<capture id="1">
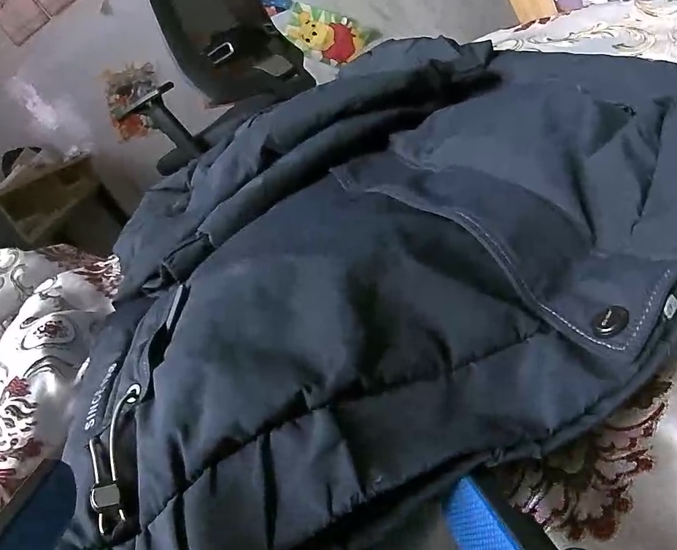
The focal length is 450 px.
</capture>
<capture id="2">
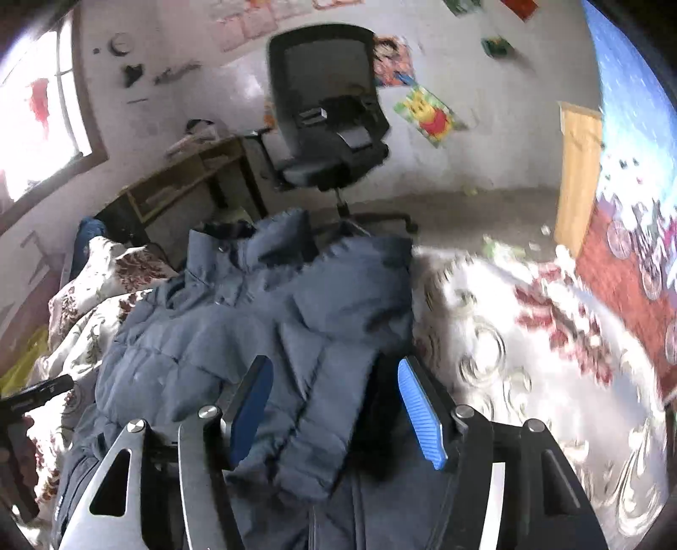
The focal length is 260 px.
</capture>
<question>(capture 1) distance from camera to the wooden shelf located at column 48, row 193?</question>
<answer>112.5 cm</answer>
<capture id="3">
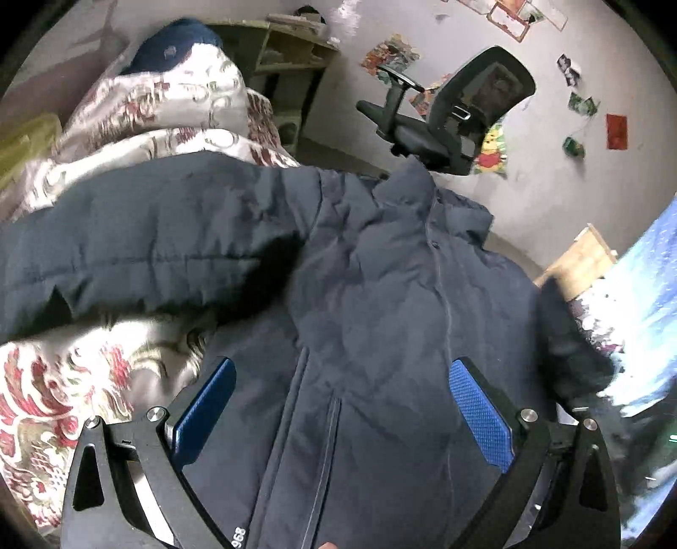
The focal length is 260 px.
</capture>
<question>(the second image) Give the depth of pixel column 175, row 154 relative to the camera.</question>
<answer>116.8 cm</answer>
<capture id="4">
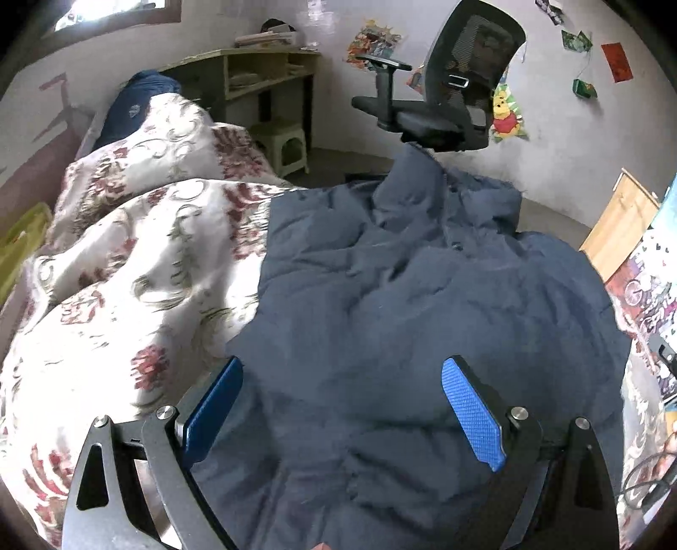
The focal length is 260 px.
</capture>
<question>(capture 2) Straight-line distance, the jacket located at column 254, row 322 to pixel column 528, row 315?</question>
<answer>27.7 cm</answer>
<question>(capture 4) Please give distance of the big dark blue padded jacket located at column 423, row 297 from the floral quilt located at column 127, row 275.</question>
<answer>28.4 cm</answer>
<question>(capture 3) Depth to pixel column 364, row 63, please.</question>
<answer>117.4 cm</answer>
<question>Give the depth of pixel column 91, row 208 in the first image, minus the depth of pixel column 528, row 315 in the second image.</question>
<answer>157.9 cm</answer>
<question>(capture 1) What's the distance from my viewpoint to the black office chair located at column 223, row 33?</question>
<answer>106.9 cm</answer>
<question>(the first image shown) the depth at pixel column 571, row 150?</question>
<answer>22.5 cm</answer>
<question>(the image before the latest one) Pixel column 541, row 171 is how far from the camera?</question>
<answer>135.4 cm</answer>
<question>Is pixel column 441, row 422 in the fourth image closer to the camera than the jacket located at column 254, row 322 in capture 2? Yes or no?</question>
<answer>yes</answer>
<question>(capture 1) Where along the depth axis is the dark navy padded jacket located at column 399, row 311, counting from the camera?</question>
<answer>14.7 cm</answer>
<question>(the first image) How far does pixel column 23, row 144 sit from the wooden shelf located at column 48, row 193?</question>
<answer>78.2 cm</answer>
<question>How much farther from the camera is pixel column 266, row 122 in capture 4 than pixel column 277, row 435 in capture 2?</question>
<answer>105.2 cm</answer>
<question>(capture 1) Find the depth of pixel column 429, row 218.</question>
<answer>20.1 cm</answer>
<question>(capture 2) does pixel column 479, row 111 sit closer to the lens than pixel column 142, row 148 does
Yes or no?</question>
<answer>no</answer>
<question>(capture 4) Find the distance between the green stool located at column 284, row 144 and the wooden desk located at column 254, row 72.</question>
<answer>54.9 cm</answer>
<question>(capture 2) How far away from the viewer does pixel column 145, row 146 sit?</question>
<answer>100.1 cm</answer>
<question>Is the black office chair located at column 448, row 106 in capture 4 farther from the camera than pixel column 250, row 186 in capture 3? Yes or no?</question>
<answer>yes</answer>
